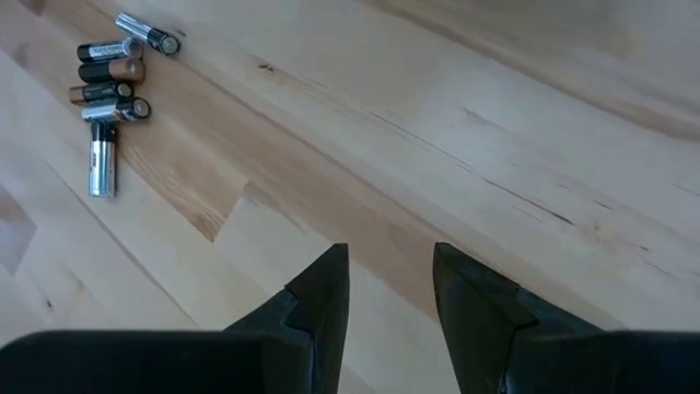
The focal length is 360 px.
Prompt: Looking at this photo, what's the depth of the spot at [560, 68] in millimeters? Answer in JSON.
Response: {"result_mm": 146}

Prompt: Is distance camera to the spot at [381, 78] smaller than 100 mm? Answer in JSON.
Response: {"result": false}

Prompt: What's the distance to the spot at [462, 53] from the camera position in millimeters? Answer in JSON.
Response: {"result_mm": 162}

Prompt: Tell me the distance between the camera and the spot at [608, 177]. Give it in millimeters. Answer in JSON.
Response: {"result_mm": 137}

